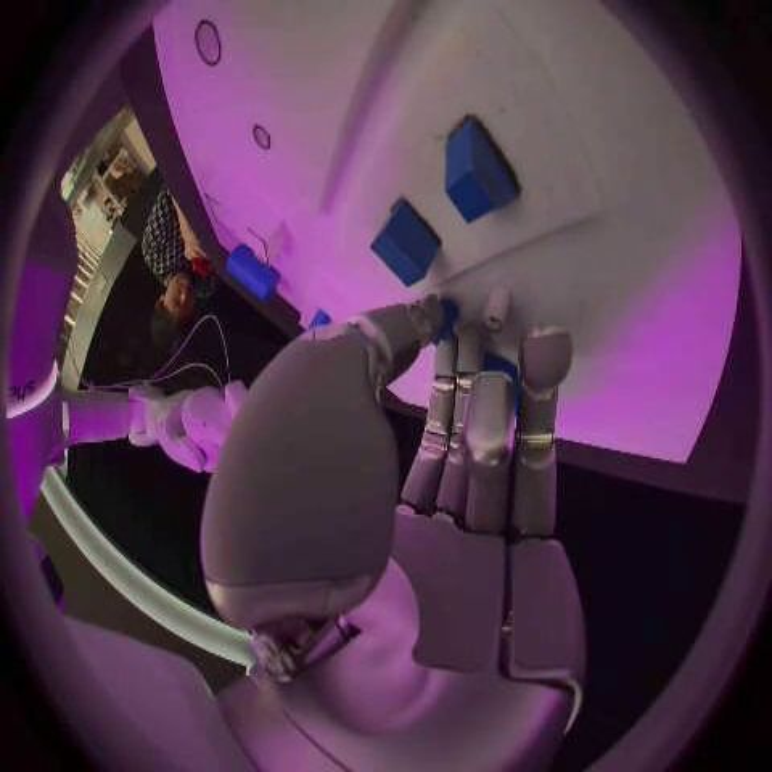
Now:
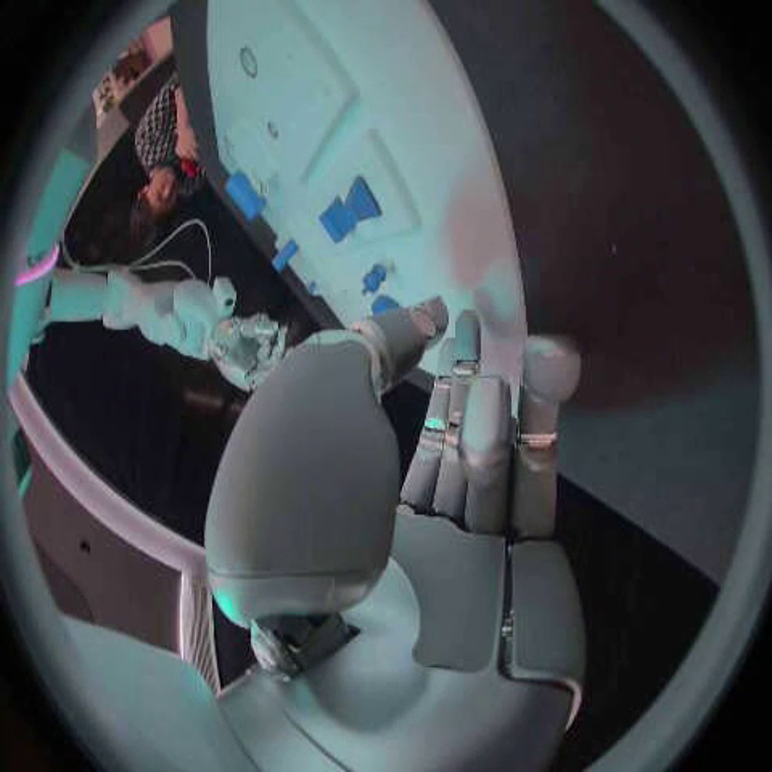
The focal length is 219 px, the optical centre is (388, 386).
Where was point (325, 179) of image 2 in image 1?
[369, 179]
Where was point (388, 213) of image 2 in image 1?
[529, 194]
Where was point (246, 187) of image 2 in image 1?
[251, 260]
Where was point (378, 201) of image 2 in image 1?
[508, 173]
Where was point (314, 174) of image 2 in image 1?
[344, 184]
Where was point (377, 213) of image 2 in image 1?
[508, 197]
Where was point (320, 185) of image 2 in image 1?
[359, 198]
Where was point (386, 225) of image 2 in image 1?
[520, 224]
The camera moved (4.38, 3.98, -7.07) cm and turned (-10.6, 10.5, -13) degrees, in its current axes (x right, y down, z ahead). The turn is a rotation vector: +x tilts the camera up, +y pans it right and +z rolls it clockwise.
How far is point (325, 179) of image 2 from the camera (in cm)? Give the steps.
In image 1: (369, 179)
Lens distortion: too large to triangulate
Depth by eye ~ 13.2 cm
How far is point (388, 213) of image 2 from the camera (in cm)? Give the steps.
In image 1: (529, 194)
Lens distortion: too large to triangulate
Depth by eye ~ 11.7 cm
